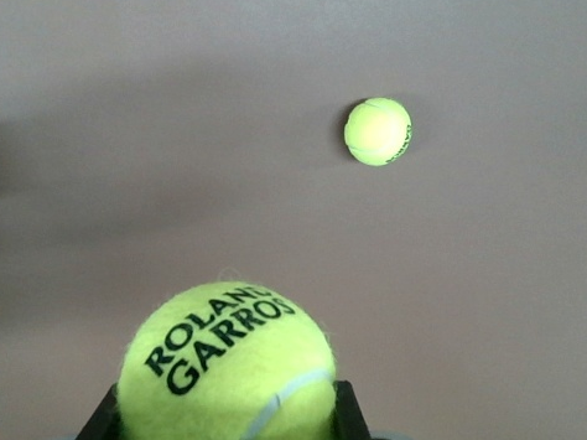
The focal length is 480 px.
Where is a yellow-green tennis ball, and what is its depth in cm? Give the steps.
Pixel: (379, 122)
Endpoints: (378, 98), (378, 165)
Apparent span = 165 - 98 = 67 px
Physical span ≈ 6.6 cm
Depth = focal length × physical span / apparent span = 480 × 6.6 / 67 = 47.3 cm
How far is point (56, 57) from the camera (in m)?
0.48
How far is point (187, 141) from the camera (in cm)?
52.3
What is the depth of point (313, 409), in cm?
12.9
